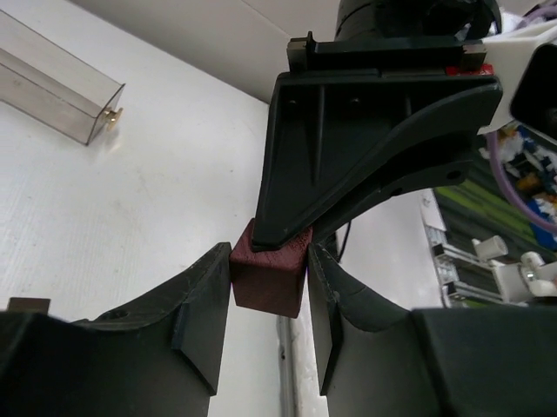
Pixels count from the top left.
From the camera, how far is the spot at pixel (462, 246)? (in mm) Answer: About 1068 mm.
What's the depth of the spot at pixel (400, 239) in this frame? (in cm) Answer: Its depth is about 87 cm.
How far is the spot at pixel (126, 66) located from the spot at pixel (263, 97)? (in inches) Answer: They're about 12 in apart.
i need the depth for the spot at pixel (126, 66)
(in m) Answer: Somewhere near 0.57 m.
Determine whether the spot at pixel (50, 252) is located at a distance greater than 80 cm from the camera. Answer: no
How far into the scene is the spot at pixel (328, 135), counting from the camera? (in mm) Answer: Roughly 157 mm.
